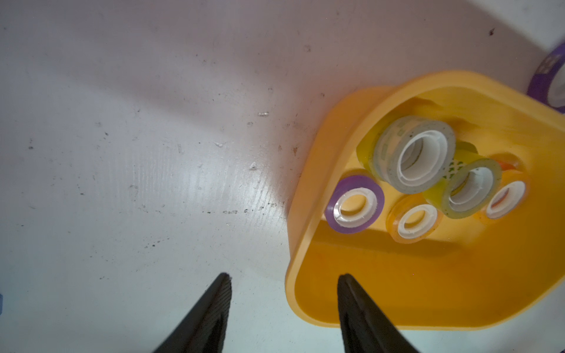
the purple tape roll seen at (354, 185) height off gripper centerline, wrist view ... up: 0.6 cm
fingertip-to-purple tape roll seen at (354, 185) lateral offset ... right: 6.0 cm
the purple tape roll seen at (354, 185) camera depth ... 16.4 cm
